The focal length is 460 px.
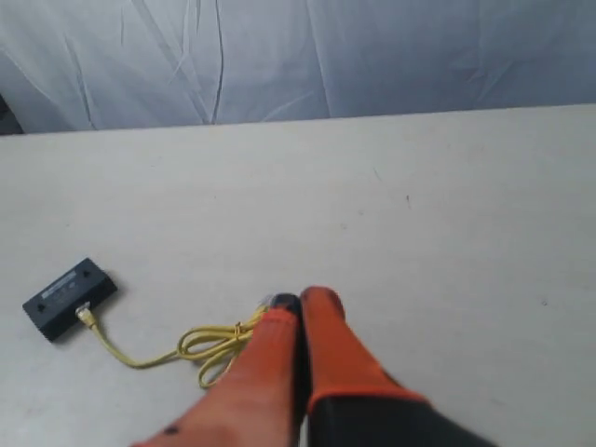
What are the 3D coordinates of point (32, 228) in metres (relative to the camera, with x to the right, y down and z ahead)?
(-0.380, 0.034, 0.665)

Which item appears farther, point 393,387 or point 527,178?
point 527,178

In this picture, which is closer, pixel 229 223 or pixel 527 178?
pixel 527 178

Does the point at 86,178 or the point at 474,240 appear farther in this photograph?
the point at 86,178

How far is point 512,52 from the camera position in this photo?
0.673 meters

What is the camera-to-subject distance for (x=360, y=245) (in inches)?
19.70

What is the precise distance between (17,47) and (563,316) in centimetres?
105.2

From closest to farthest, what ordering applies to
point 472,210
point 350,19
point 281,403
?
point 281,403
point 472,210
point 350,19

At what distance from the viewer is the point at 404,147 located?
616mm

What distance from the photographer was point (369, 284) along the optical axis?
0.459 meters

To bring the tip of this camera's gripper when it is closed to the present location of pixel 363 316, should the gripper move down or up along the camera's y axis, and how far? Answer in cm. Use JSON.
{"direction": "down", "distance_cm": 7.1}

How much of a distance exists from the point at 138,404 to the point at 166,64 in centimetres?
64.7

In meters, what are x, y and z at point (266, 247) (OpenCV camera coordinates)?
(-0.035, 0.049, 0.530)

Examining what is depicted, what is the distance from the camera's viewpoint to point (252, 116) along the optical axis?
89.3 cm

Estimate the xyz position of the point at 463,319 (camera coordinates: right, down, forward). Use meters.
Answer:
(0.147, 0.102, 0.408)

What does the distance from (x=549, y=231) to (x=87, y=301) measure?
1.598 ft

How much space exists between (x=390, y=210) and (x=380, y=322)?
0.495ft

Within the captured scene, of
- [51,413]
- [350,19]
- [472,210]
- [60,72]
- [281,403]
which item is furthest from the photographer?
[60,72]

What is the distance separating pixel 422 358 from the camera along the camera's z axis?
0.389 metres

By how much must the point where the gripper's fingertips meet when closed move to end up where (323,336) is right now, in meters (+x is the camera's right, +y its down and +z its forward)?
(0.004, -0.007, -0.028)

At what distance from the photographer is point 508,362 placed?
1.219 ft

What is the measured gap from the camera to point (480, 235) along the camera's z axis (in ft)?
1.558

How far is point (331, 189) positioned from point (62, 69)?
0.691 metres

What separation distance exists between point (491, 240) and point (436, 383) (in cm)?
16.6

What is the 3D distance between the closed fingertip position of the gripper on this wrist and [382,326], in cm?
32.0

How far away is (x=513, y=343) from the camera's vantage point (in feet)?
1.256

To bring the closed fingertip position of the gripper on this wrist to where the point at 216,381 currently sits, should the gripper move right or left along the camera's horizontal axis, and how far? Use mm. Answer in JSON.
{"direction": "left", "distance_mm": 74}
